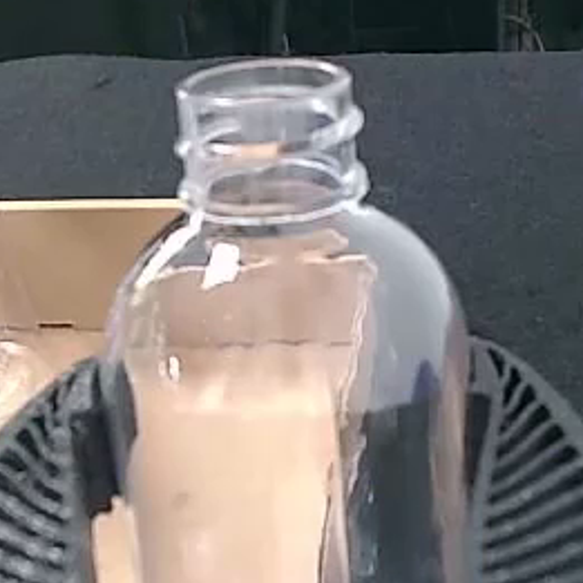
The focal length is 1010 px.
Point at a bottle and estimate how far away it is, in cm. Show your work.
Pixel: (291, 340)
Opposite edges: (112, 404), (463, 404)
Size in pixels = 463 - 112 = 351 px
True size: about 4.0 cm
Depth = focal length * true size / size in pixels = 1010 * 4.0 / 351 = 11.5 cm
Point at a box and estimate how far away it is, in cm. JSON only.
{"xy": [72, 251], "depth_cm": 31.3}
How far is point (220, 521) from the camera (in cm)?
11.3
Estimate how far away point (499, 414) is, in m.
0.110
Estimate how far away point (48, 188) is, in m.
0.409
